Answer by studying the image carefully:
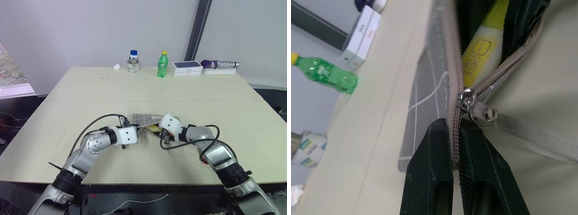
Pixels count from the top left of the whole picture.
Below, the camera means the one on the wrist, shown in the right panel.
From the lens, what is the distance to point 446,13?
109 millimetres

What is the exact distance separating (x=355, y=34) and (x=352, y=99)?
18.3 centimetres

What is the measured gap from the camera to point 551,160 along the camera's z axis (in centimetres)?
9.9

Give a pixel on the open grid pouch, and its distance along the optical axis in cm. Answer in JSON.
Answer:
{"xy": [432, 88], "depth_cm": 12.5}

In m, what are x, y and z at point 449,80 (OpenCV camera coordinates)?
(0.007, -0.013, 0.092)

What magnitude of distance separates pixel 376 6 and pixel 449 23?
573 mm

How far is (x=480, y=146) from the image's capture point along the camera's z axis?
70 mm

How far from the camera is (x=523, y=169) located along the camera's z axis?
0.347ft

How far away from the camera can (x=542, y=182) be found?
0.322 feet

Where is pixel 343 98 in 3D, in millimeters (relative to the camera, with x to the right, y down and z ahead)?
(-263, -27, 541)

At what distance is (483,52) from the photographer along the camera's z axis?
0.121 m

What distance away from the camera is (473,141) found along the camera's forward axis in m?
0.071

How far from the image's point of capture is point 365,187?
248 millimetres

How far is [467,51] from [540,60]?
47 mm

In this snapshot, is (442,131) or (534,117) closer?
(442,131)

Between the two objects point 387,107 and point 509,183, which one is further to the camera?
point 387,107

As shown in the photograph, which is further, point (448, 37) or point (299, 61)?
point (299, 61)

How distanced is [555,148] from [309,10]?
97.1 cm
